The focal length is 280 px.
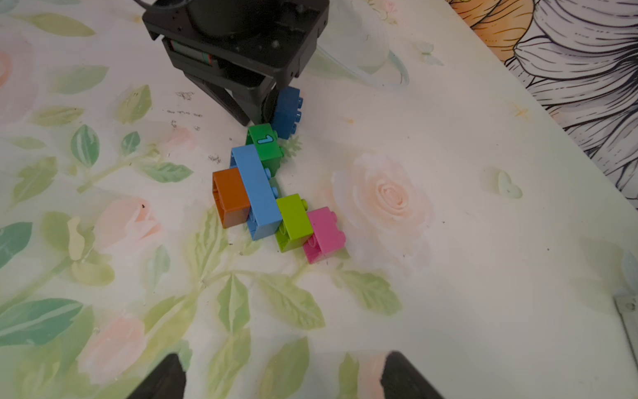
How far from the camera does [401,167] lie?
0.992 feet

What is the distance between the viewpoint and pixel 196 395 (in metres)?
0.164

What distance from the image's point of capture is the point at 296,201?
0.678ft

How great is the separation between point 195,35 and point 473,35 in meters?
0.464

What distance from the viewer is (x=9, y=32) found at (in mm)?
213

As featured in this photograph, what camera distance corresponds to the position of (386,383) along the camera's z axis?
0.094 m

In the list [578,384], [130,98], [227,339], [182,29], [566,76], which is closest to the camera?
[182,29]

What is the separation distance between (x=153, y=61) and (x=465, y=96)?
0.376 meters

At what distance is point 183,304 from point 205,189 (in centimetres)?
8.4

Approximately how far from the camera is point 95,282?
16.6 cm

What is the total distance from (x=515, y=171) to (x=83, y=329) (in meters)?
0.441

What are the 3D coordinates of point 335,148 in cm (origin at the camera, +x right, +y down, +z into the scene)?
(1.4, -4.7, 28.2)

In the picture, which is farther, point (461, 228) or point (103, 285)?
point (461, 228)

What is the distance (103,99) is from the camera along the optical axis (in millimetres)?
218

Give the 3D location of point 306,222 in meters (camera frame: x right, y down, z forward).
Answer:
(-0.011, 0.016, 0.204)

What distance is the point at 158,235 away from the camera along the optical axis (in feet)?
0.630

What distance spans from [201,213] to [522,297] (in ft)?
0.985

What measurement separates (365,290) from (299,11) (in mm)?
192

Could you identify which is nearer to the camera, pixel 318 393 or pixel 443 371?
pixel 318 393

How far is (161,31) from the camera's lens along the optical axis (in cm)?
15.8

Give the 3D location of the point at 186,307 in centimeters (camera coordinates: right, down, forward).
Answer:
(-9.2, 7.0, 18.1)

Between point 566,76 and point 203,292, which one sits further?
point 566,76

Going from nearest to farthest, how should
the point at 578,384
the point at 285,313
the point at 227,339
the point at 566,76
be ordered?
the point at 227,339 < the point at 285,313 < the point at 578,384 < the point at 566,76
